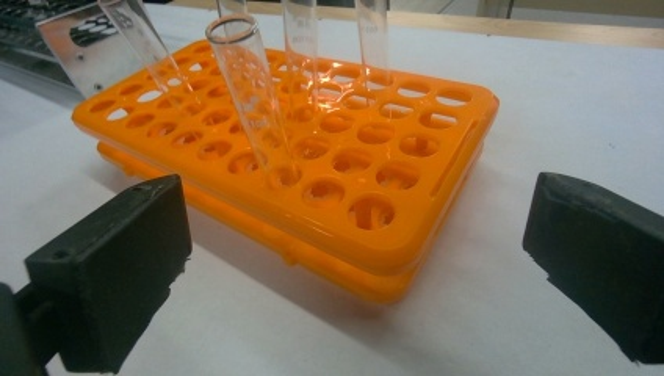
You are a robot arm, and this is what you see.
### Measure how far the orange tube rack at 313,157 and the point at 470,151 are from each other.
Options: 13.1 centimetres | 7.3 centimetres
7.3 centimetres

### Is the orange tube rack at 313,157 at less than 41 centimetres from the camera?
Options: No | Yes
Yes

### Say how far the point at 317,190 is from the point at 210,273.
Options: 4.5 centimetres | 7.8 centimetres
7.8 centimetres

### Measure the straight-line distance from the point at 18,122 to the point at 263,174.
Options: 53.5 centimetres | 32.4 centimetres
32.4 centimetres

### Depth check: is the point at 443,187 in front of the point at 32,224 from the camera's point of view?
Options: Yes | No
Yes

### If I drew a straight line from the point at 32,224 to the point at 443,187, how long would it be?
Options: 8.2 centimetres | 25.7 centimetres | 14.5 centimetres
25.7 centimetres

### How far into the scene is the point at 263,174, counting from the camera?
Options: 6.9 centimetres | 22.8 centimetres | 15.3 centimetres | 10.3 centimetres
15.3 centimetres

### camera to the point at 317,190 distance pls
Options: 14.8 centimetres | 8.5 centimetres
14.8 centimetres

